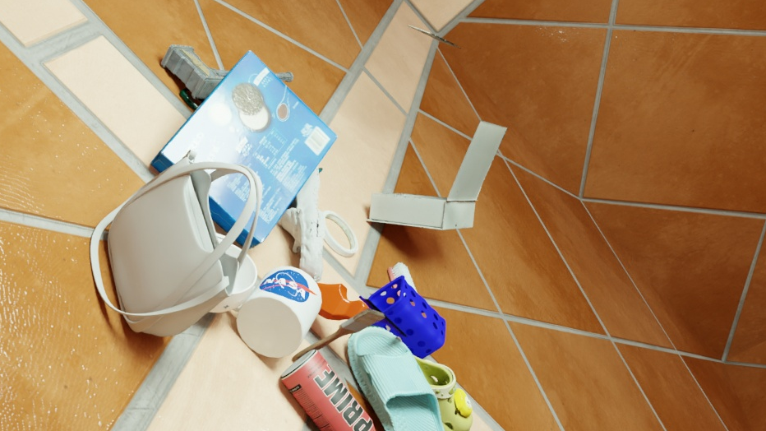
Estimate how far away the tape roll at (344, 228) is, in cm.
135.2
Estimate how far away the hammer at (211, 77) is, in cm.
136.7
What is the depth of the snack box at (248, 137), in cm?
113.2
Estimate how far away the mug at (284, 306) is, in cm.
101.3
